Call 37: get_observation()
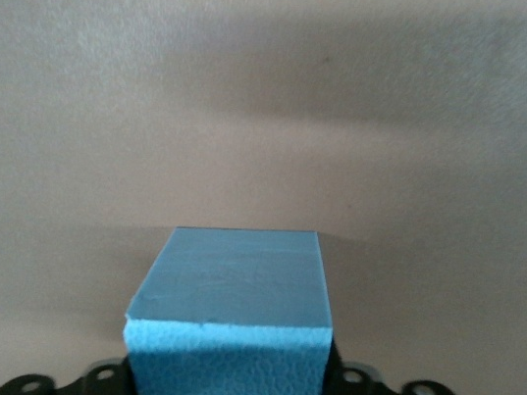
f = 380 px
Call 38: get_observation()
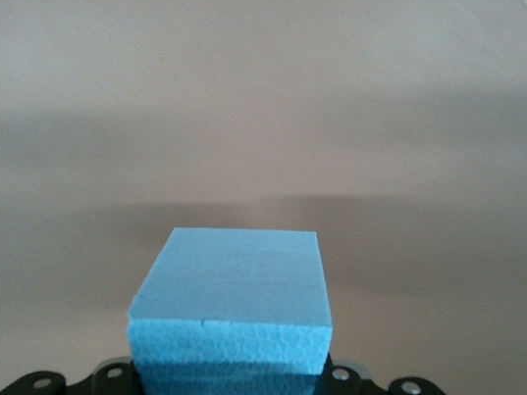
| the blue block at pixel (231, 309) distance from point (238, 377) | 22 mm |
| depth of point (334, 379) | 113 mm |
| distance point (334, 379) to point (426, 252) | 140 mm |
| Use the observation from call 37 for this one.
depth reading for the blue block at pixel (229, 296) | 123 mm |
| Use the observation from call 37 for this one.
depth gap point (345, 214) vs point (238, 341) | 40 mm |
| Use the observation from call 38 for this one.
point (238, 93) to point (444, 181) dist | 127 mm |
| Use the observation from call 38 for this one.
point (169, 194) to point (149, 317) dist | 122 mm |
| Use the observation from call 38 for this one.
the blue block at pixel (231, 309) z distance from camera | 115 mm |
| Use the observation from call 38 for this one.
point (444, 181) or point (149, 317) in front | point (149, 317) |
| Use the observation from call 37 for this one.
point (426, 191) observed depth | 148 mm |
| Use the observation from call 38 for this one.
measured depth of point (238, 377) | 117 mm |
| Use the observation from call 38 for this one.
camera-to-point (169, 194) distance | 223 mm |
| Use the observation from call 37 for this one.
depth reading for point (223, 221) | 158 mm |
